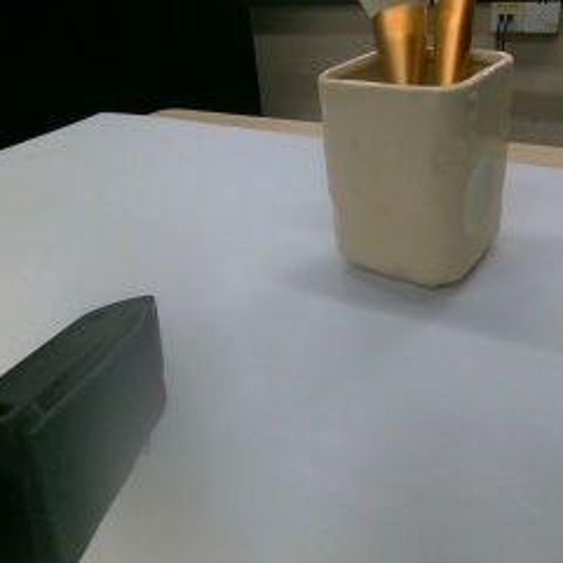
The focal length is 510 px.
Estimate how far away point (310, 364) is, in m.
0.239
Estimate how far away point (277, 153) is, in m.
0.475
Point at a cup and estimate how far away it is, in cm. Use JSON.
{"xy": [416, 158], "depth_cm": 23.3}
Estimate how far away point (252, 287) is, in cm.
29.8
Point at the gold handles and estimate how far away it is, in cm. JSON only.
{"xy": [423, 36], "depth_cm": 27.2}
